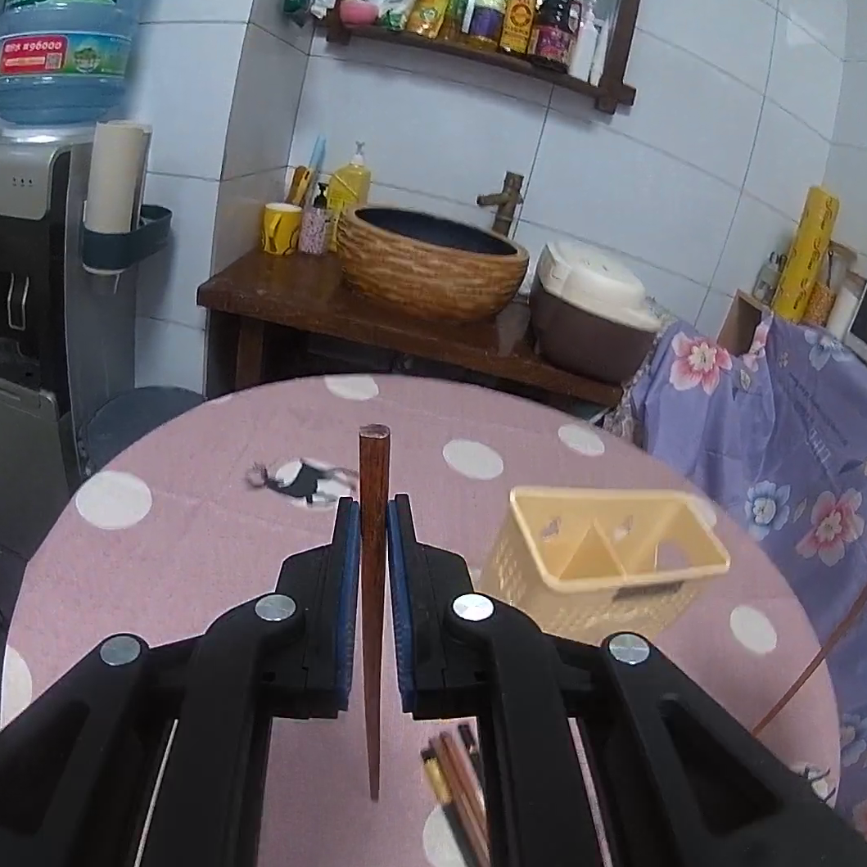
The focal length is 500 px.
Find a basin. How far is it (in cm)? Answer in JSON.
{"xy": [415, 260], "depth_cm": 81.7}
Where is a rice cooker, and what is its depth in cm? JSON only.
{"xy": [598, 323], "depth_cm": 76.0}
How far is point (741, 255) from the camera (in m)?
1.098
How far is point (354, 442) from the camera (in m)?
0.541
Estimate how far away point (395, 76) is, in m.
1.038
